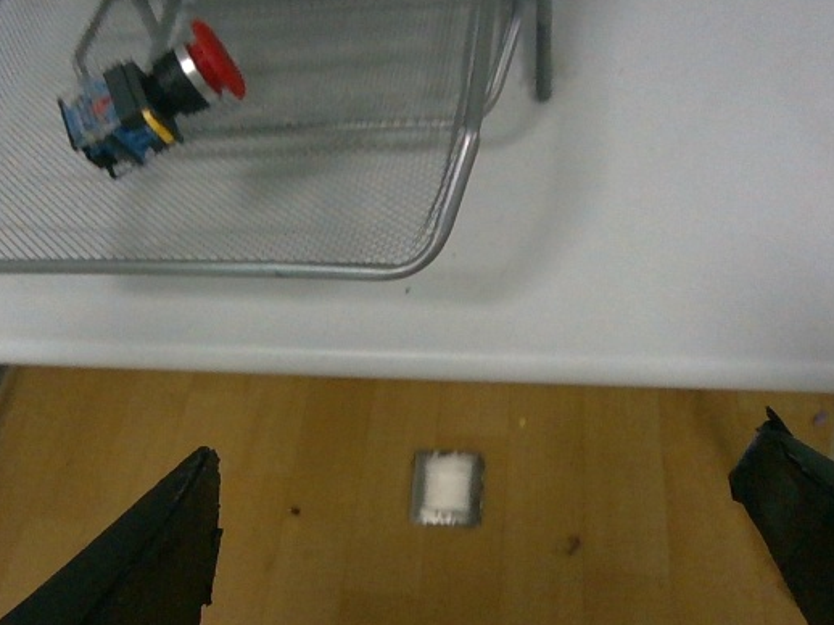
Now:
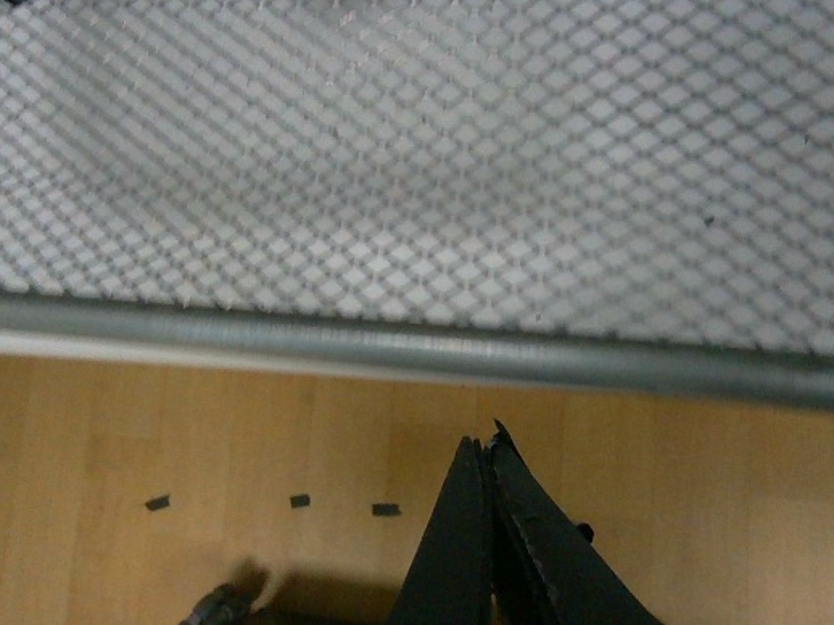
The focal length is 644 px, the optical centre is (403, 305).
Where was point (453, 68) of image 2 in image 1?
[305, 228]
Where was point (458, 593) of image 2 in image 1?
on the gripper
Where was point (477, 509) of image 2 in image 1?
on the gripper
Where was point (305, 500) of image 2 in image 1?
out of view
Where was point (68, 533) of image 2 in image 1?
out of view
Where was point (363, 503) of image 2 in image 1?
out of view
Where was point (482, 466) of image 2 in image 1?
on the gripper
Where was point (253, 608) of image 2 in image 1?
out of view
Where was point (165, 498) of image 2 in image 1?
out of view
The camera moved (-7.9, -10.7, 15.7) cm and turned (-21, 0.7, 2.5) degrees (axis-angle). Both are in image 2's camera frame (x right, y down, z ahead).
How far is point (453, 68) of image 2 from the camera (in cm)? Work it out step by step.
Same point in image 1: (305, 228)
Lens distortion: small
With the camera's turn undone = (305, 228) rotated by (21, -0.7, -2.5) degrees = (275, -30)
Disparity in x = 275 - 453 = -178 px
Pixels from centre = 275 - 403 = -128 px
Depth = (focal length × move right - pixels from centre × move ahead) / disparity = (644 × (-7.9) - (-128) × 15.7) / (-178) = (-5087.6 - (-2009.6)) / (-178) = -3078 / (-178) = 17.3 cm
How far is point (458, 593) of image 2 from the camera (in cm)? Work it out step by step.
Same point in image 1: it moves with the camera, so can't triangulate
Depth by eye ≈ 6.9 cm
